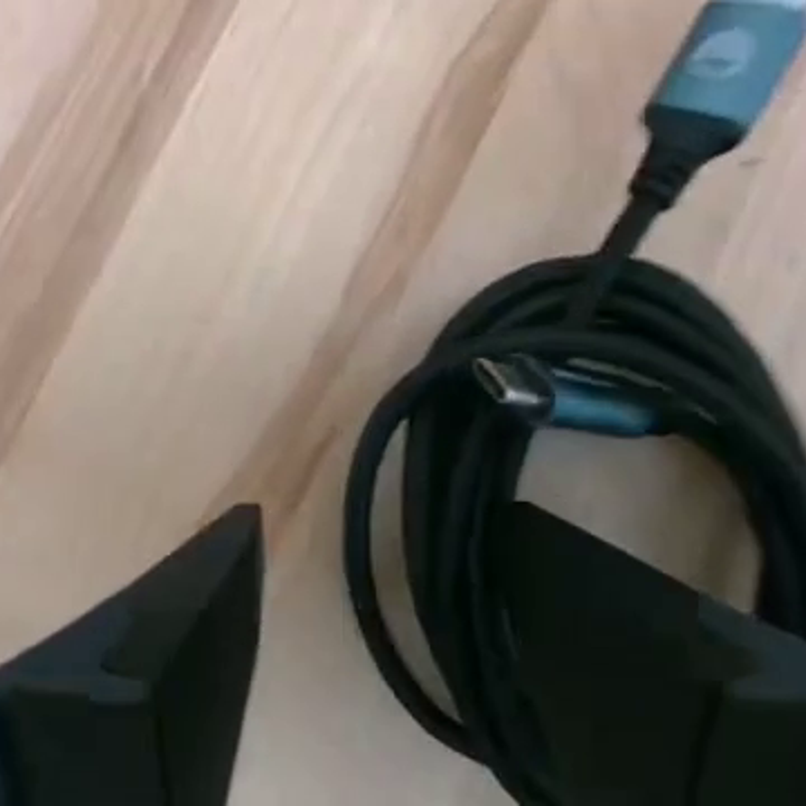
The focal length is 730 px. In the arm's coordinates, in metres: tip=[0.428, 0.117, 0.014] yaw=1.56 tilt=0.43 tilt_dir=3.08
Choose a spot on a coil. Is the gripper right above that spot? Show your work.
Coil: pixel (419, 538)
Where the gripper would land: (376, 531)
Offset right in the picture ~ 0.006 m
Offset up in the picture ~ -0.001 m
Picture right, in the arm's axes = (cos(yaw), sin(yaw)) = (cos(1.56), sin(1.56)) = (0.011, 1.000)
Picture up, in the arm's axes = (-sin(yaw), cos(yaw)) = (-1.000, 0.011)
Move = offset right * picture right + offset up * picture up = 0.006 * (0.011, 1.000) + (-0.001) * (-1.000, 0.011) = (0.001, 0.006) m
New position = tip + move = (0.428, 0.117) + (0.001, 0.006) = (0.429, 0.123) m
Length of the move = sqrt(0.001**2 + 0.006**2) = 0.006 m
Lined up (within 0.02 m)? 0.006 < 0.02, so yes
